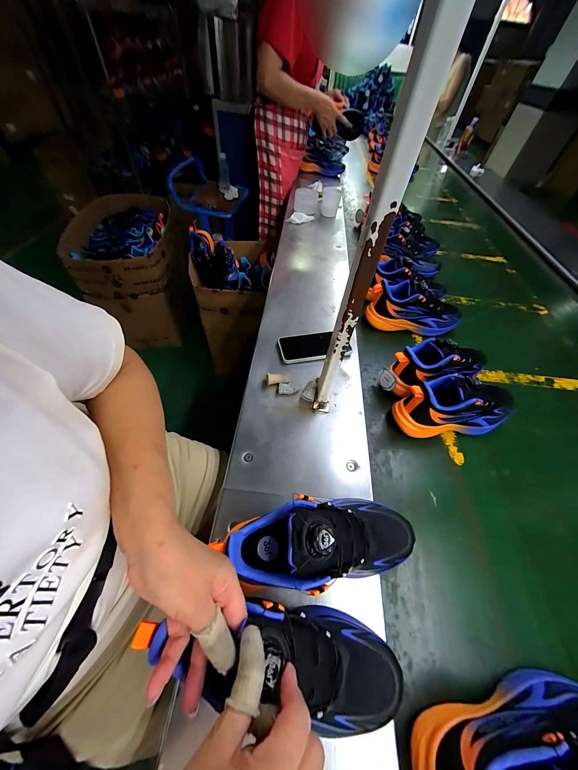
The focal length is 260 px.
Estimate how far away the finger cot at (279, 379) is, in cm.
52.1
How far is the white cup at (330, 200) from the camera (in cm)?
104.2
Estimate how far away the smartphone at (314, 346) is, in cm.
58.3
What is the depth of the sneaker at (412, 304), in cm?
65.1
